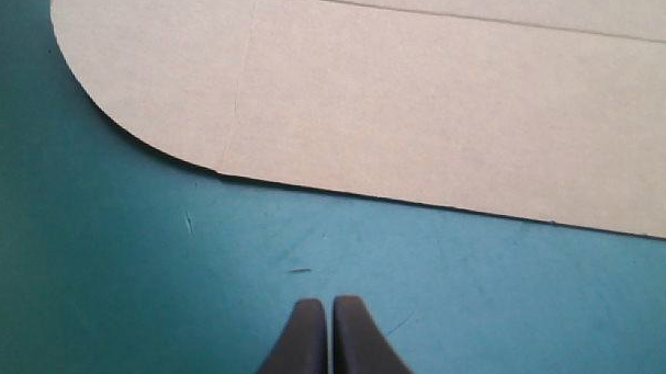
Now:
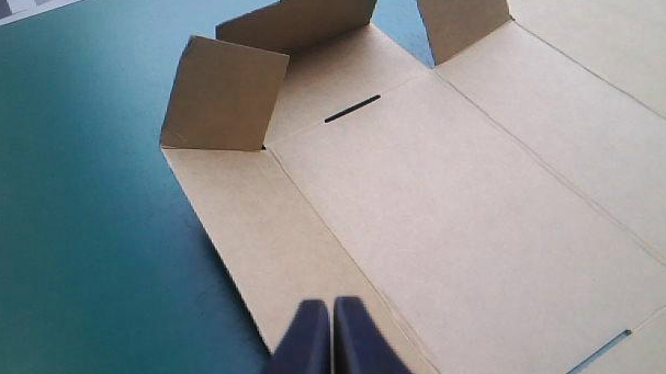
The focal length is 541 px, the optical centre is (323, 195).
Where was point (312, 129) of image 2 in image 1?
out of view
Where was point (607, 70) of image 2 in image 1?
out of view
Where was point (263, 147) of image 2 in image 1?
out of view
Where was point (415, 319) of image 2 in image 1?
[368, 69]
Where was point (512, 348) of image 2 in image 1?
[499, 108]
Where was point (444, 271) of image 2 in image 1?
[415, 5]
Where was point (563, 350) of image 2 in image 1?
[566, 112]
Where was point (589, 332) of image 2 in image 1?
[603, 90]
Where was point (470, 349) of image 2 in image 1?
[441, 109]
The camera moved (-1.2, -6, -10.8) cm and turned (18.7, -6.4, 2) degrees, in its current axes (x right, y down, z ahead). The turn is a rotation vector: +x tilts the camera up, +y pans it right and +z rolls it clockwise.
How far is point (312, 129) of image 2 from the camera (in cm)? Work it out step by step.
Same point in image 1: out of view, so can't triangulate
Depth ≈ 49.4 cm
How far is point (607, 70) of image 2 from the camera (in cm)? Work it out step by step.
Same point in image 1: out of view, so can't triangulate
Depth ≈ 50.8 cm
